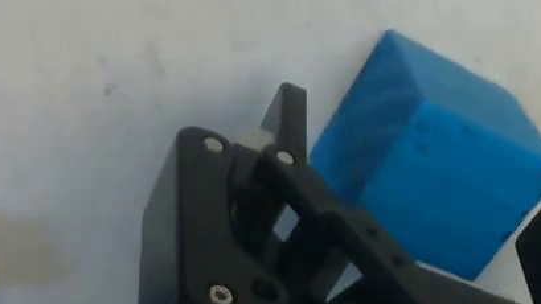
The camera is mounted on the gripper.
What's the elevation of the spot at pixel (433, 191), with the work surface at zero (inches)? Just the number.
2.0
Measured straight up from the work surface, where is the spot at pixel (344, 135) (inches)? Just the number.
0.7
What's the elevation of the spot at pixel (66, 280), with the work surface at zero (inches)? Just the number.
0.0
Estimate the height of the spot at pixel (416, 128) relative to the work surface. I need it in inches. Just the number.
2.0
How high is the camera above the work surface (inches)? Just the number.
9.1
